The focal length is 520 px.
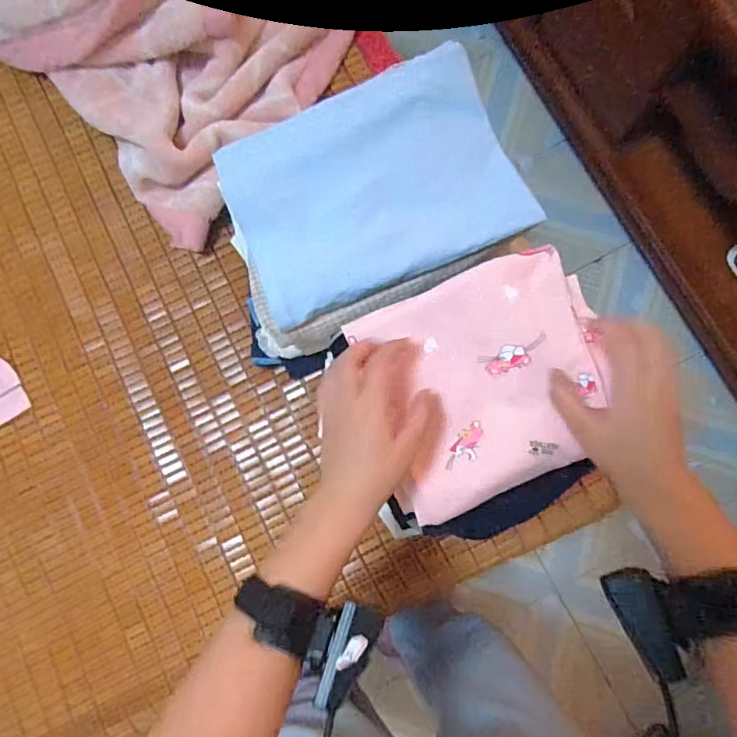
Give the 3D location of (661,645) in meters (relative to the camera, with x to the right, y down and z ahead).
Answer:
(0.199, 0.188, 0.351)

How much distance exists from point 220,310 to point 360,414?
0.427m

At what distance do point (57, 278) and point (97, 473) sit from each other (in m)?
0.294

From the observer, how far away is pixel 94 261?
2.515 feet

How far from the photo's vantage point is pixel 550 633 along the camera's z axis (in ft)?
3.665

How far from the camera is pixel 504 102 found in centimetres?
137.1

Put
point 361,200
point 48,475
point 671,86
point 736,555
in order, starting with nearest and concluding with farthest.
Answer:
point 736,555 → point 361,200 → point 48,475 → point 671,86

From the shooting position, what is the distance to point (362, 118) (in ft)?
1.965

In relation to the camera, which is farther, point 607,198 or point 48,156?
point 607,198

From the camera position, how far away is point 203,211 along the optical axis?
28.65 inches

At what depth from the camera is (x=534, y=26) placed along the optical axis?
3.953 feet

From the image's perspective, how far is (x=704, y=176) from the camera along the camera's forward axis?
1.037m

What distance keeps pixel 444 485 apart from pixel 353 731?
0.355 metres

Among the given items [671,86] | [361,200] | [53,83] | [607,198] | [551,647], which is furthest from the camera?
[607,198]

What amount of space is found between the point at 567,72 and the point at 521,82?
19.0 centimetres

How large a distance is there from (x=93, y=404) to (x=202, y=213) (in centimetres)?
30.9

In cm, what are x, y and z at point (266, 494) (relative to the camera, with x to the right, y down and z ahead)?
(-13.8, 16.9, 69.6)

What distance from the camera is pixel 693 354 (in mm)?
1244

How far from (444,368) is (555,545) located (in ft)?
2.878

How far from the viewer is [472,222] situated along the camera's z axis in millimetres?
579

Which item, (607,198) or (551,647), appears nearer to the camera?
(551,647)

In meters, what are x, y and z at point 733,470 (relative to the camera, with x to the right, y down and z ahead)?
(0.885, 0.246, 1.252)

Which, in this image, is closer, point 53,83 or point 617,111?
point 53,83
